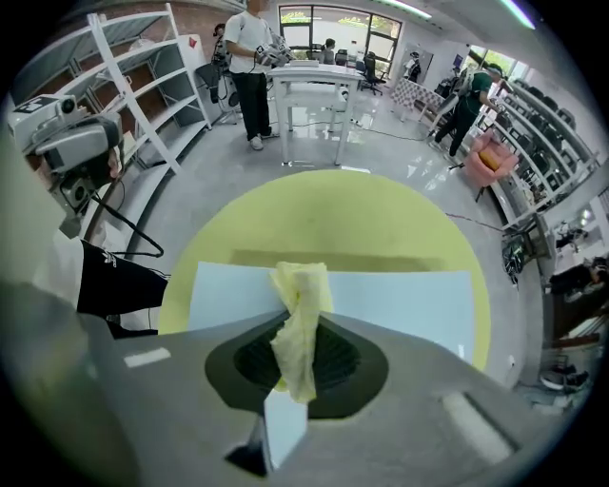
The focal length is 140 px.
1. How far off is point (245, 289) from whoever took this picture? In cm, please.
12.2 cm
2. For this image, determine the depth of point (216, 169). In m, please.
1.304 m
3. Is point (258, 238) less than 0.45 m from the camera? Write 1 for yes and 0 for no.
1
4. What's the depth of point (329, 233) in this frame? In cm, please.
20.2 cm
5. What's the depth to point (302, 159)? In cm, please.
132.3 cm
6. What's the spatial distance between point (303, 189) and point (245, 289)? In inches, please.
7.0 in
